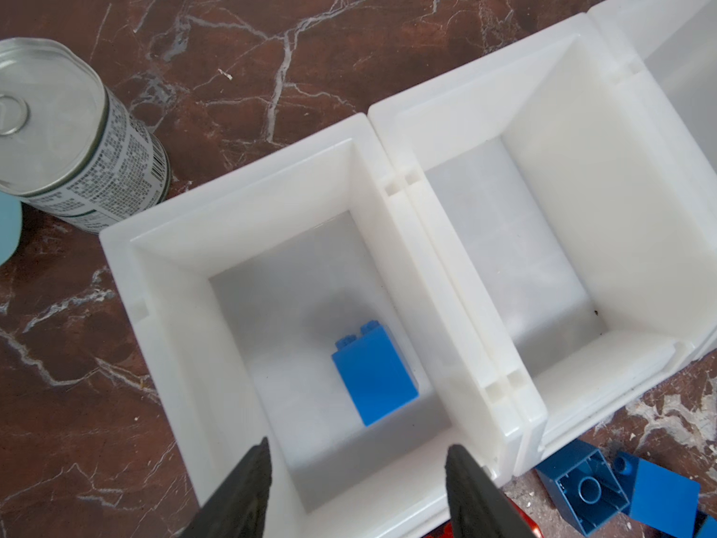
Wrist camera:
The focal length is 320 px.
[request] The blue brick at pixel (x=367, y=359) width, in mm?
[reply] Approximately 33 millimeters.
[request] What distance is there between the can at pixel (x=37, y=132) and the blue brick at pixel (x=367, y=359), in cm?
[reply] Approximately 19.3 centimeters.
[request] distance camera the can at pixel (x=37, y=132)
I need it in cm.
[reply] Approximately 15.4 centimeters.
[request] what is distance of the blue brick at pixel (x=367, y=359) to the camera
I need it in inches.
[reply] Approximately 6.7 inches.
